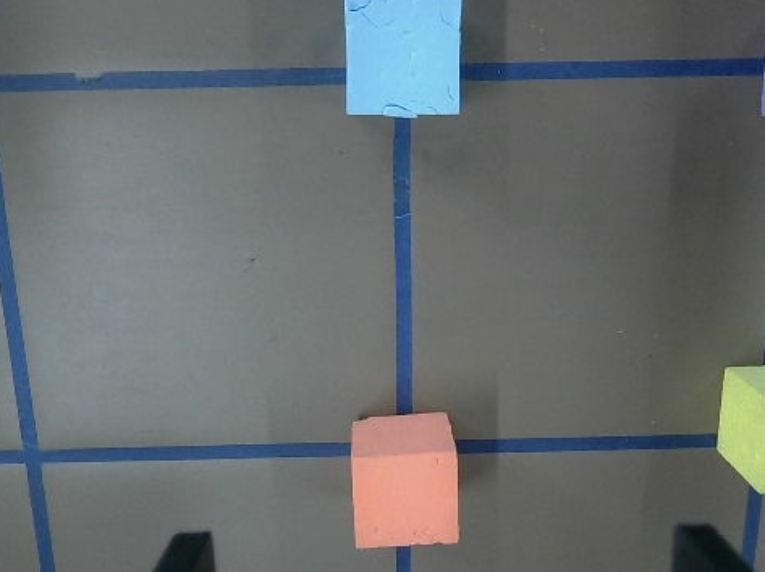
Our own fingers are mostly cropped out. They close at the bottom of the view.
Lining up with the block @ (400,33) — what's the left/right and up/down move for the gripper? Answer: 0.004 m to the left and 0.154 m up.
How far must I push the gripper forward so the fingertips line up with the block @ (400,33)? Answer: Roughly 0.238 m ahead of the tips.
